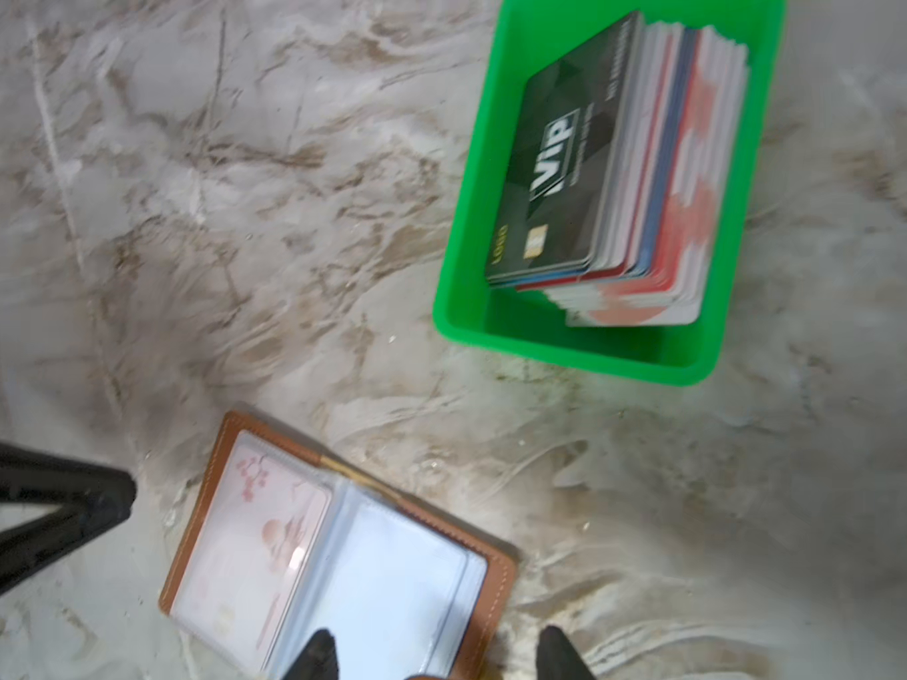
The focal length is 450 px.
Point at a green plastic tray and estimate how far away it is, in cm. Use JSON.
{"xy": [474, 209], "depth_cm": 17.2}
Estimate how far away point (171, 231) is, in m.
0.262
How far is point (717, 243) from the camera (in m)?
0.146
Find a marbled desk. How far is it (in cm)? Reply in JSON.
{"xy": [153, 209], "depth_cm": 26.8}
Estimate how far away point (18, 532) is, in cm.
16.2
